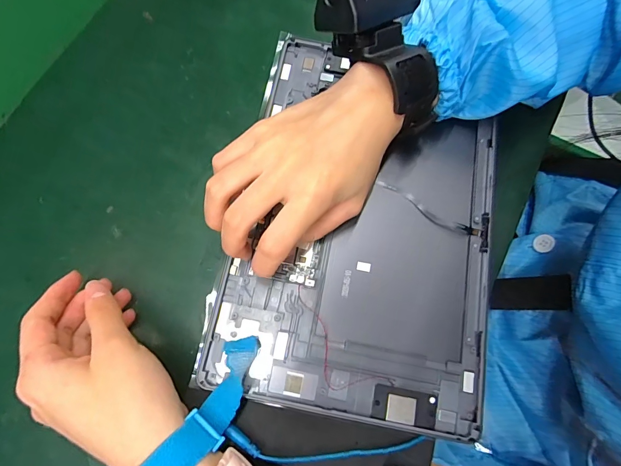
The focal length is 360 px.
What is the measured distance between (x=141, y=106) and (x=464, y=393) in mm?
313

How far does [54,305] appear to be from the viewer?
0.218 m

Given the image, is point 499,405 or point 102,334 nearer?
point 102,334

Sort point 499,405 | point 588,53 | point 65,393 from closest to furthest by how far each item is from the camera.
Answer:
point 65,393 → point 588,53 → point 499,405

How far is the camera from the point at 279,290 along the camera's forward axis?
22.9 centimetres

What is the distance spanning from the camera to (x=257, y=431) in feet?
0.701

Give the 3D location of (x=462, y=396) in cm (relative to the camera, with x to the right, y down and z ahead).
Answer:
(9.1, 9.8, 21.5)

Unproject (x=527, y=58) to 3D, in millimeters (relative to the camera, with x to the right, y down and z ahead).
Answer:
(135, -109, 224)

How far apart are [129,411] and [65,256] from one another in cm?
14.0

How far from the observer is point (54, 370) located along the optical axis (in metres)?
0.183

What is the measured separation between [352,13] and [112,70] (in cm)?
21.1

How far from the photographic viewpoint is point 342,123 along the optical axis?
213 millimetres

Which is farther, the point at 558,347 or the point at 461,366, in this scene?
the point at 558,347

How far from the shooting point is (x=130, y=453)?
174mm

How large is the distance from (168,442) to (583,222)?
1.394ft

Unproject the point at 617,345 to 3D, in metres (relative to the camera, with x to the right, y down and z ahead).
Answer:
(0.193, 0.070, 0.226)

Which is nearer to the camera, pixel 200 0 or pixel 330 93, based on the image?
pixel 330 93

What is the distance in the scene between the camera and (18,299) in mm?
252

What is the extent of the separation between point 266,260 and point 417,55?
0.154m

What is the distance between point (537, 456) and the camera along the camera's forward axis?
34.5 centimetres

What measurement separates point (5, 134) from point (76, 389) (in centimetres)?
22.3

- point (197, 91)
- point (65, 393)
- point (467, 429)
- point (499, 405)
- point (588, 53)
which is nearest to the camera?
point (65, 393)

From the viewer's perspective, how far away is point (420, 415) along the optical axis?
0.692 ft
